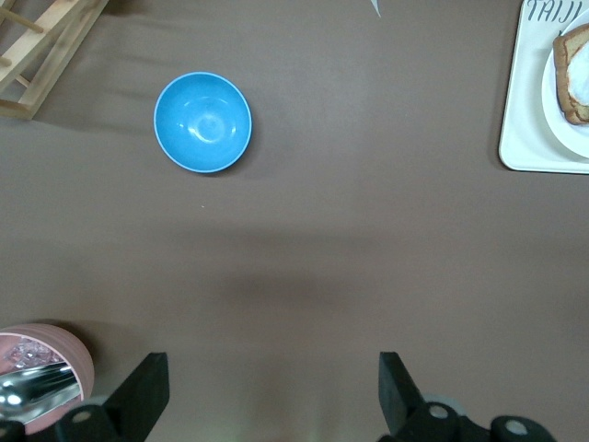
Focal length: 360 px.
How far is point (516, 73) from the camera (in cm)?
53.2
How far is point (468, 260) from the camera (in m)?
0.590
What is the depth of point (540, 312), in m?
0.610
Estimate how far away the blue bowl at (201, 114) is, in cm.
48.0
